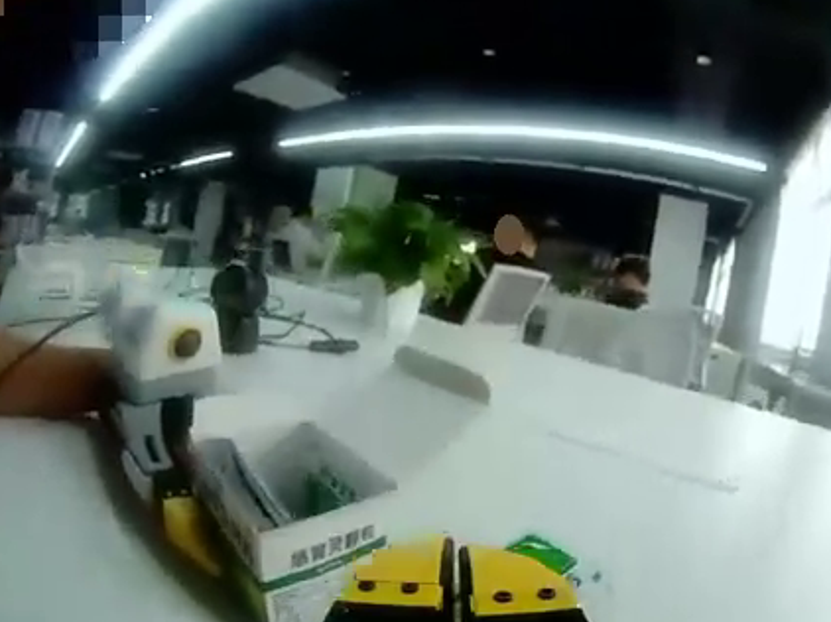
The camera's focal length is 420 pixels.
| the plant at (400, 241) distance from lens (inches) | 34.0 |
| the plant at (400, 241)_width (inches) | 7.9 |
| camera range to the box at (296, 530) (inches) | 5.6 |
